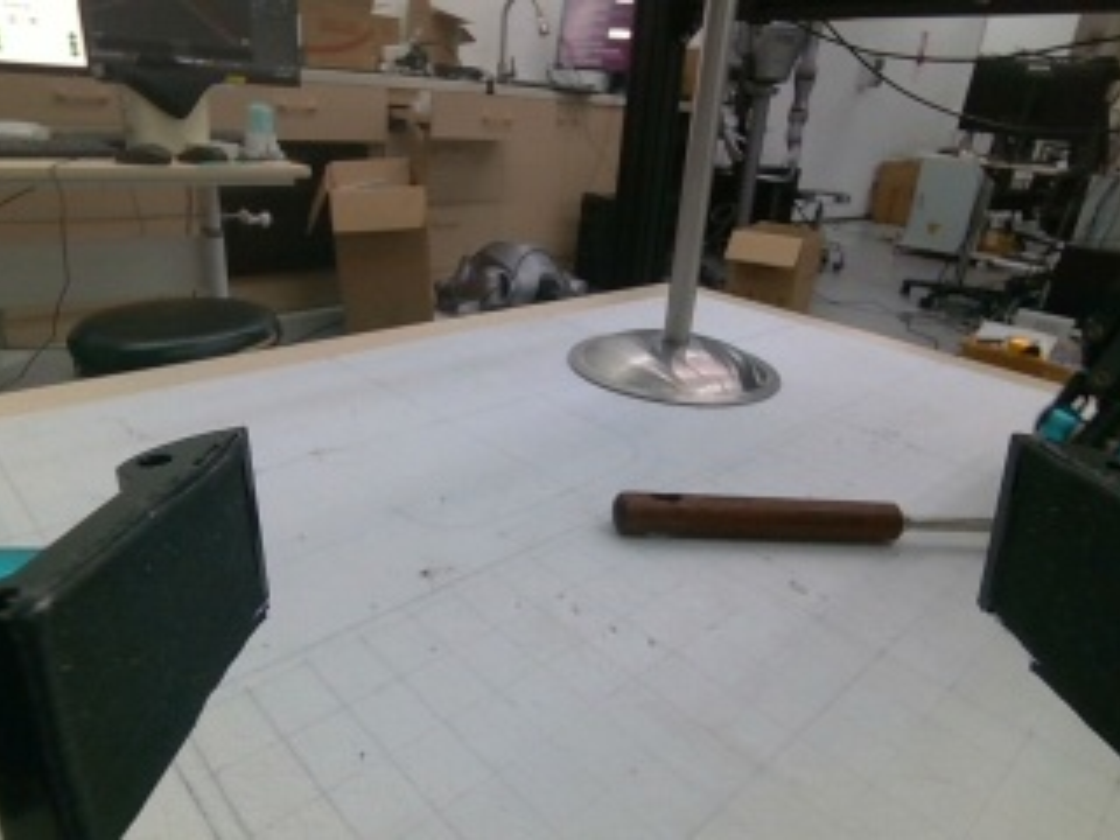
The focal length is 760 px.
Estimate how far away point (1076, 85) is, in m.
3.338
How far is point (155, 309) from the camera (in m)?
1.256
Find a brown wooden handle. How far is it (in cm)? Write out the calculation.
Pixel: (677, 516)
Edge pixels: (613, 512), (900, 524)
Span in the image = sqrt((900 - 613)^2 + (524 - 512)^2) = 287 px
Physical span: about 12.9 cm
Depth = focal length * physical span / span in the image = 760 * 12.9 / 287 = 34.2 cm
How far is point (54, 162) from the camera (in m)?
1.384
